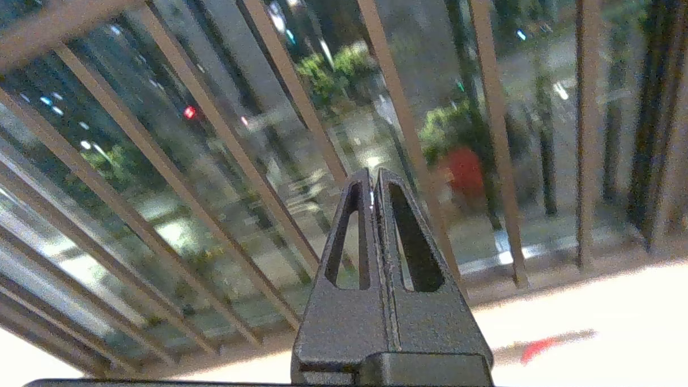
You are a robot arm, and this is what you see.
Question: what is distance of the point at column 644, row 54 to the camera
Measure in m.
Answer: The range from the camera to the point at column 644, row 54 is 0.549 m.

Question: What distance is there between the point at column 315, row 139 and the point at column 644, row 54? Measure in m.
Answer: The Euclidean distance from the point at column 315, row 139 to the point at column 644, row 54 measures 0.514 m.

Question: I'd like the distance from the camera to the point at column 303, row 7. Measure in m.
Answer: Looking through the camera, the point at column 303, row 7 is about 0.503 m away.

